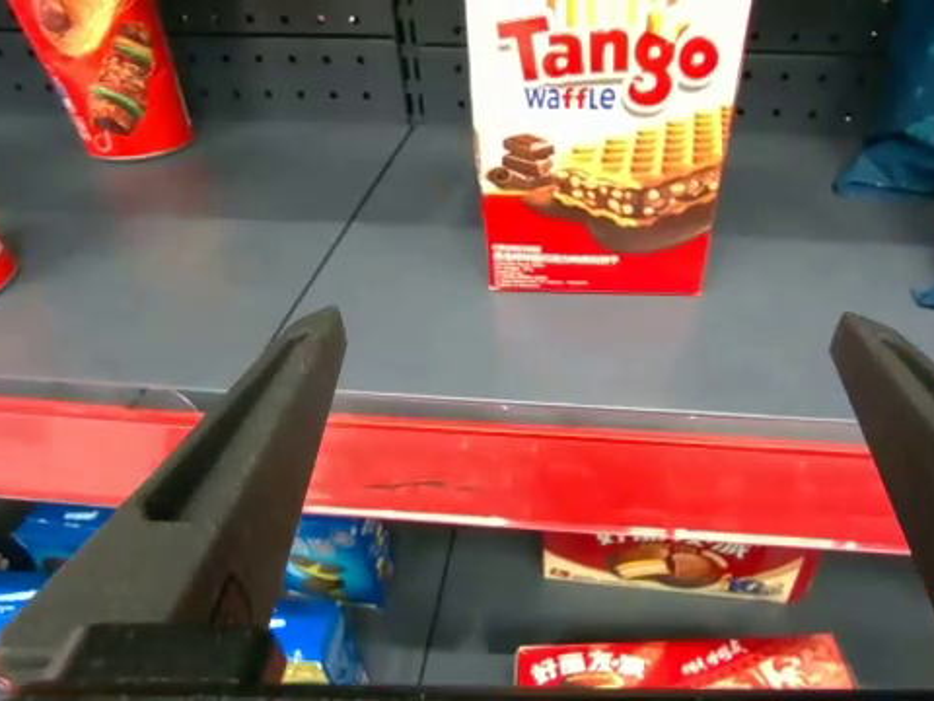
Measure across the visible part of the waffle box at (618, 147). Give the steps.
Physical span: about 10.8 cm
Opposite edges: (477, 147), (728, 147)
Span in the image = 728 - 477 = 251 px
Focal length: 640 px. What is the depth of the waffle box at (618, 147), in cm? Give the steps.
Depth = focal length * physical span / span in the image = 640 * 10.8 / 251 = 27.5 cm
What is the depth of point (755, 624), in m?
0.62
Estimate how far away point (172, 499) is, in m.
0.08
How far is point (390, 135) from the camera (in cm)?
46.4
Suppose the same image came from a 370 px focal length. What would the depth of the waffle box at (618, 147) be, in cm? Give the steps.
Depth = focal length * physical span / span in the image = 370 * 10.8 / 251 = 15.9 cm
